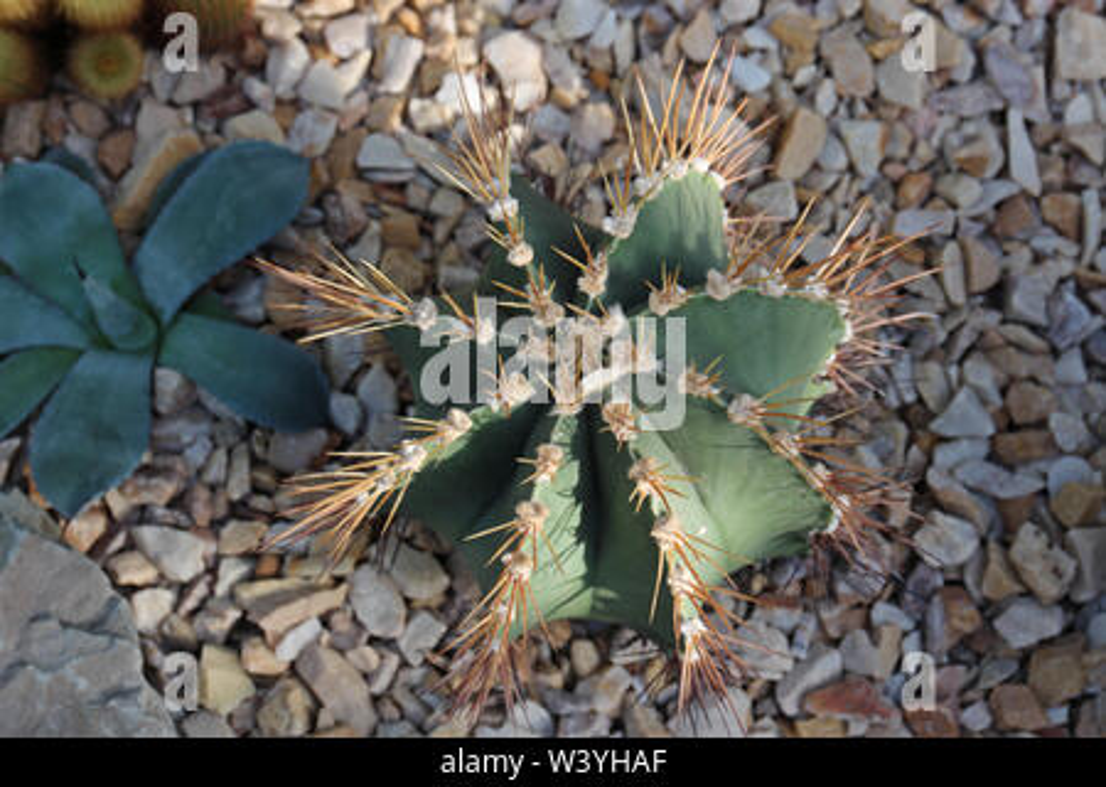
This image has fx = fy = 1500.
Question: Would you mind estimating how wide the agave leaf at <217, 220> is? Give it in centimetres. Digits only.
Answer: 3.9

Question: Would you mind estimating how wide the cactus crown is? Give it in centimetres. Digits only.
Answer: 22.3

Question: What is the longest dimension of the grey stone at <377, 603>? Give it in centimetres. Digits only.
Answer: 3.1

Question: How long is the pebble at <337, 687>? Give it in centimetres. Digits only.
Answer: 4.1

